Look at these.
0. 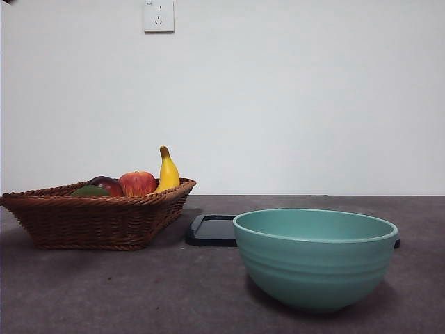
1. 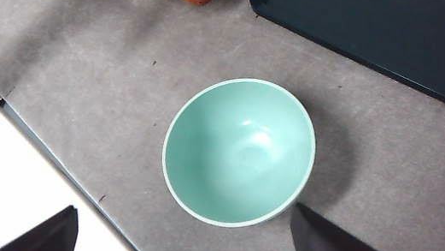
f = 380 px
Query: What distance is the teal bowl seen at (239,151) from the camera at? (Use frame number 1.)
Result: 0.347 m
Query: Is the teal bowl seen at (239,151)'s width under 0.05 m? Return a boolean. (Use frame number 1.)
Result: false
